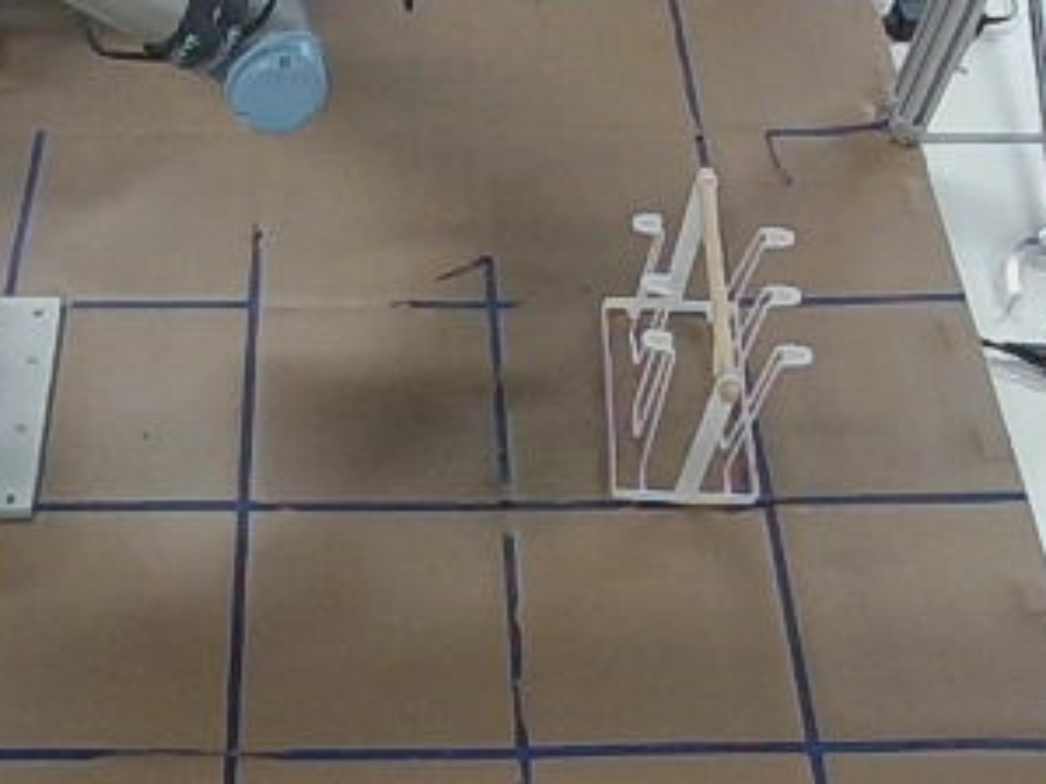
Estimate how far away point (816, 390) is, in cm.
123.7
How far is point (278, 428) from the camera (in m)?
1.221
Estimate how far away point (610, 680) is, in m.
1.091
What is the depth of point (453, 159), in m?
1.401
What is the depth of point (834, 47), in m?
1.483
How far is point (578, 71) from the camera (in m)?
1.463
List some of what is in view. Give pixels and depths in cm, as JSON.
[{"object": "white wire cup rack", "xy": [683, 390], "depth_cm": 122.9}]
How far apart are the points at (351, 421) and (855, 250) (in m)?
0.557
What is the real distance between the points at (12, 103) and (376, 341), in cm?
53.1
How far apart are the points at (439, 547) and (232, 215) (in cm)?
45.5
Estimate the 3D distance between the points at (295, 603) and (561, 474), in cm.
27.6
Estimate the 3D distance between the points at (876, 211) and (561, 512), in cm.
51.2
